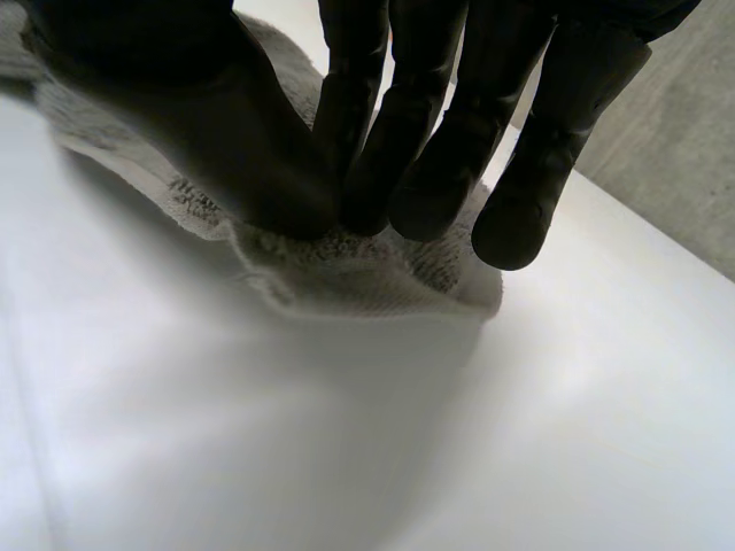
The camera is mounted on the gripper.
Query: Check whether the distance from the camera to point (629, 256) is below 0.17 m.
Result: no
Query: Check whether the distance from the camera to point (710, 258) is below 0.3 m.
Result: no
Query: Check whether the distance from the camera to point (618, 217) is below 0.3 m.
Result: no
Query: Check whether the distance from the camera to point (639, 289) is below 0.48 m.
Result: yes
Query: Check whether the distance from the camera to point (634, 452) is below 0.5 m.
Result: yes
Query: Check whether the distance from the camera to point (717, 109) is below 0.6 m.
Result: yes
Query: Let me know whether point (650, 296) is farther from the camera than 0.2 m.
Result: yes
